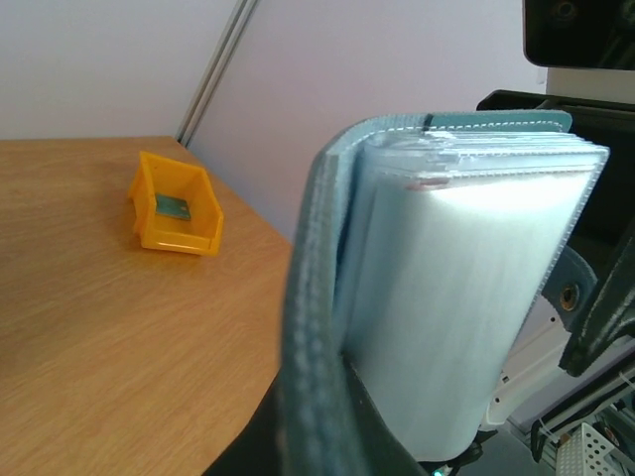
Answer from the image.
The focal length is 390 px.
lens-to-point at 127,121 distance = 78.6cm
less depth (the point at 77,297 vs the point at 428,388) = The point at 428,388
the point at 505,257 depth from viewpoint = 8.9cm
the point at 434,162 z-depth = 7.9cm
